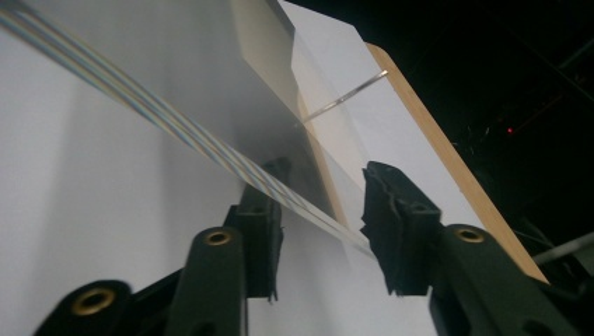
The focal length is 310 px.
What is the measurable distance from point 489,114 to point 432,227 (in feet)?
5.83

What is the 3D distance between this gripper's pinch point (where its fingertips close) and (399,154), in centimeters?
29.9

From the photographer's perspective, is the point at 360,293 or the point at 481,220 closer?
the point at 360,293

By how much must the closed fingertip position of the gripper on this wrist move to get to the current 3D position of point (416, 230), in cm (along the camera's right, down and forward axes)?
(2.0, 0.8, -4.0)

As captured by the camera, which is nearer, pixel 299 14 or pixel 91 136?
pixel 91 136

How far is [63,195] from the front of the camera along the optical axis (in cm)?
18.4

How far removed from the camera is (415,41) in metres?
1.39

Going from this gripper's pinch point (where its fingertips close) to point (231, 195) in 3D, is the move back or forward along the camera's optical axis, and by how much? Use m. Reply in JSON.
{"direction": "forward", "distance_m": 0.124}

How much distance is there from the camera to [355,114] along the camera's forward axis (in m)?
0.40

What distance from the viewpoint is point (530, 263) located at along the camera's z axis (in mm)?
393

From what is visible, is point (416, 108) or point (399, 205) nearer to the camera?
point (399, 205)

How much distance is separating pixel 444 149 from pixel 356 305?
1.142ft

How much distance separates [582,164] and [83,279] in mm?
1835

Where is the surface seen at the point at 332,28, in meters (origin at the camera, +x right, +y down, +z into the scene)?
(0.065, -0.251, 0.548)

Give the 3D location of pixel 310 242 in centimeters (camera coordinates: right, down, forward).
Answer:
(1.1, 6.0, 24.1)

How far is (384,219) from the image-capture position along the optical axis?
82 mm

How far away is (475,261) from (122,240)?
0.620 ft

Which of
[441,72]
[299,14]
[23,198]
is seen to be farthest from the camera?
[441,72]

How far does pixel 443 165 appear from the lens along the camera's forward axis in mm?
416

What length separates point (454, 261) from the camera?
60 millimetres

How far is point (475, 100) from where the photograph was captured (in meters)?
1.43

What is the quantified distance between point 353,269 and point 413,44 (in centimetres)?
141.6

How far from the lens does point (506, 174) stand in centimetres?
165.5

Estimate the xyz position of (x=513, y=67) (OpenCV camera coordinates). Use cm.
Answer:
(93.8, -43.2, 130.6)

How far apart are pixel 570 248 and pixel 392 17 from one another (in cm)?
125.6

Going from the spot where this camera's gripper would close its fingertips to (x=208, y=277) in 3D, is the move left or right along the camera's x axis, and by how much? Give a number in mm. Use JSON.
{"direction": "left", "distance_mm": 25}

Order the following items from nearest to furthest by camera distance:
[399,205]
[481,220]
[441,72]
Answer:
[399,205]
[481,220]
[441,72]
